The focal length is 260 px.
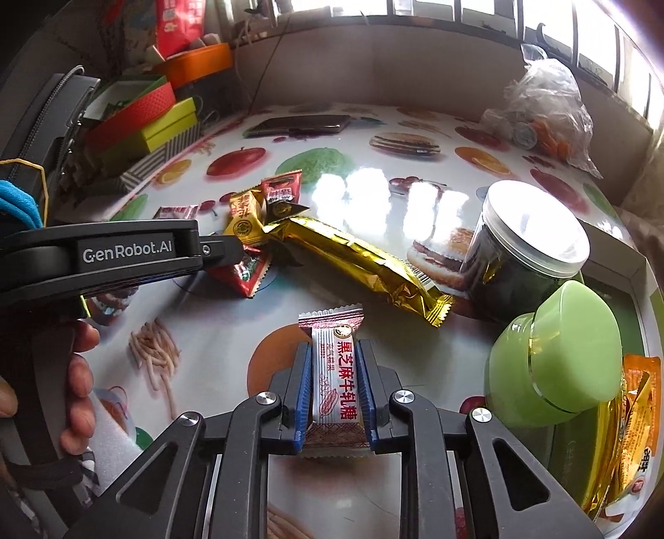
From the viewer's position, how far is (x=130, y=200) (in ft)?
0.97

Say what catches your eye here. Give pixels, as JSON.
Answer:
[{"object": "green jar", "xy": [552, 356]}, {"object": "tray", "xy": [639, 265]}]

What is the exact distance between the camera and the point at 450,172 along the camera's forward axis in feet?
0.78

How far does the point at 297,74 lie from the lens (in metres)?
0.44

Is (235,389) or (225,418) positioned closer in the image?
(225,418)

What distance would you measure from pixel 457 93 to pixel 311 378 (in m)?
0.57

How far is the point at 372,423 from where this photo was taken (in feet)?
0.23

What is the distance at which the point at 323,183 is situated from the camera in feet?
0.77

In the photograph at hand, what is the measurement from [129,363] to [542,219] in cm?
27.2

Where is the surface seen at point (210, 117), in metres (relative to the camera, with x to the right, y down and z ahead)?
(-0.297, -0.406, 0.483)

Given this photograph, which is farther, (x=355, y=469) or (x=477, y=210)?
(x=477, y=210)

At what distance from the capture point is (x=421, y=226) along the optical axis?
18.5cm

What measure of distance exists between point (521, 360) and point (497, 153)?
0.34 metres

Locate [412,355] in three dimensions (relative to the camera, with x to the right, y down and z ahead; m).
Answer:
(0.043, 0.039, 0.126)

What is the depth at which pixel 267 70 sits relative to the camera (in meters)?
0.44

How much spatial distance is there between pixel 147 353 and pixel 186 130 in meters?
0.48

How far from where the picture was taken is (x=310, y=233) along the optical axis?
161 millimetres

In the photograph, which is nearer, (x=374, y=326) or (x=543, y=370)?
(x=543, y=370)
